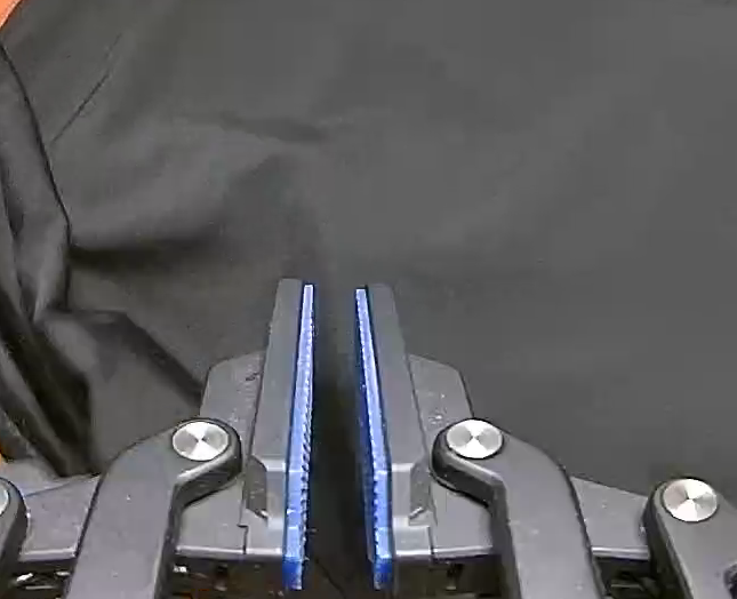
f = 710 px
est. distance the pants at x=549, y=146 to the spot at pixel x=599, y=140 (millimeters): 10
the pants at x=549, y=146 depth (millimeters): 134
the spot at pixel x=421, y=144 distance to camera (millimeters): 145
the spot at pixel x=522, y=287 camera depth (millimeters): 126
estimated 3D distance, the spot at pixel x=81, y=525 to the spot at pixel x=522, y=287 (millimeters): 86
